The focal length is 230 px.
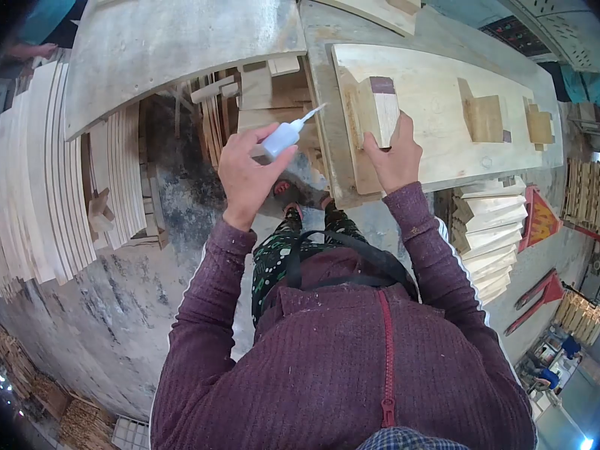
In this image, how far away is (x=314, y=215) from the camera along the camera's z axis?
4.158 ft

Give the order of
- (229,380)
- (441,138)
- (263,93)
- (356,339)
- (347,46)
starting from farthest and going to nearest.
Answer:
1. (263,93)
2. (441,138)
3. (347,46)
4. (356,339)
5. (229,380)

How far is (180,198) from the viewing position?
116.4 cm

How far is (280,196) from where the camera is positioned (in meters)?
1.209

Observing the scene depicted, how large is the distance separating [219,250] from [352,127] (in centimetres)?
29.5

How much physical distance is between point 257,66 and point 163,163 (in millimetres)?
911

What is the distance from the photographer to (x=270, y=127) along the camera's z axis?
297 mm

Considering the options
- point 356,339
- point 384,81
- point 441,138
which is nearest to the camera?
point 356,339

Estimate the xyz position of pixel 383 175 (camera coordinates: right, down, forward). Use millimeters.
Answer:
(117, -70, 306)

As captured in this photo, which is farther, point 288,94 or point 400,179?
point 288,94

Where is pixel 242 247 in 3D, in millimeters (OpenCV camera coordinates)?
(-79, 31, 309)

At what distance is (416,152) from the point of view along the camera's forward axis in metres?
0.287

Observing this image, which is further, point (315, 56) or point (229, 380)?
point (315, 56)

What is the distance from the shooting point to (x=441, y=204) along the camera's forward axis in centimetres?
131.4

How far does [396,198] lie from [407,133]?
9.5 cm

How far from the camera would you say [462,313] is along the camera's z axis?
25.3cm

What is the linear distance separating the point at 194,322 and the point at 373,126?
0.381 metres

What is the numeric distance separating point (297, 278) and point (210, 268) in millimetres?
127

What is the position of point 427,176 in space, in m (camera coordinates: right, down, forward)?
(0.266, -0.103, 0.423)

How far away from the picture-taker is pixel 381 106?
0.277m

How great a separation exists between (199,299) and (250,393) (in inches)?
7.17

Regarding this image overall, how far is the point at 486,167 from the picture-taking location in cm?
43.7

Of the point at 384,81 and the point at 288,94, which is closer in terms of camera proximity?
the point at 384,81
